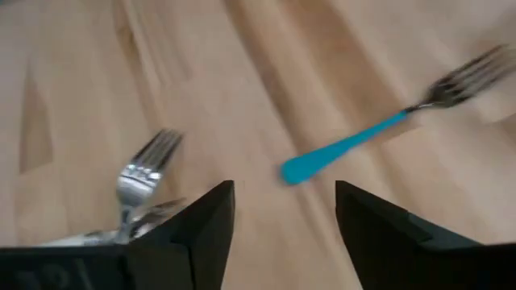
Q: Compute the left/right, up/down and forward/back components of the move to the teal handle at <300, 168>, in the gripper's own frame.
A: 0.016 m to the right, 0.025 m down, 0.072 m forward
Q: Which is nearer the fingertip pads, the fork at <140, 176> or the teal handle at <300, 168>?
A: teal handle
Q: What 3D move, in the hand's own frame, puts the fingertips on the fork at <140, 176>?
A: 0.098 m to the left, 0.030 m down, 0.072 m forward
